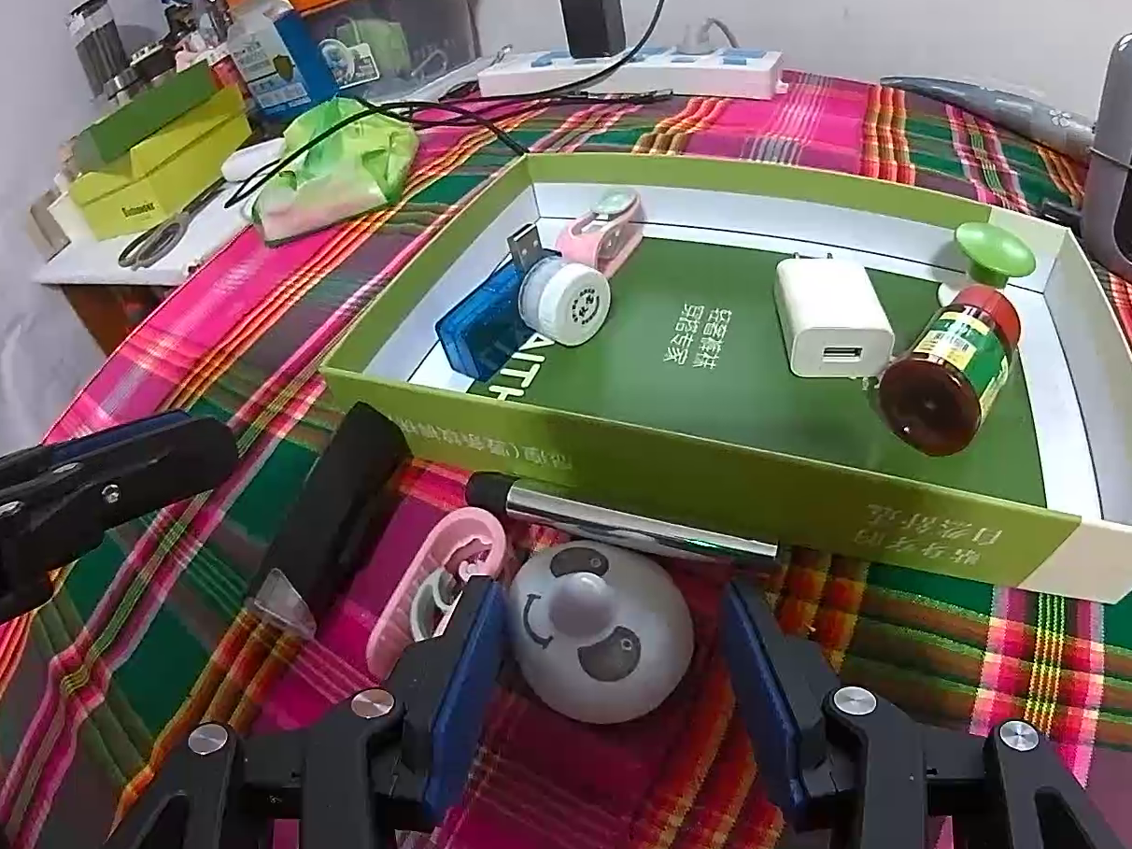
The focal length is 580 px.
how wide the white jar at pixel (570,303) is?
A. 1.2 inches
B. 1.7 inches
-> A.
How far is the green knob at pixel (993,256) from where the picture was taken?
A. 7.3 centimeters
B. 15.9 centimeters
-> B.
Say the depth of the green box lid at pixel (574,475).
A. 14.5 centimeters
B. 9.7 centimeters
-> A.
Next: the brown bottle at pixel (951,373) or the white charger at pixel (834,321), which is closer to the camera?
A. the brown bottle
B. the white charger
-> A.
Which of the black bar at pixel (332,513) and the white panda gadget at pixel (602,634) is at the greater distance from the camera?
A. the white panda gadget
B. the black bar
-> B.
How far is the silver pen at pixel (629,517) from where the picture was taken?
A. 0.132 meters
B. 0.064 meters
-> A.
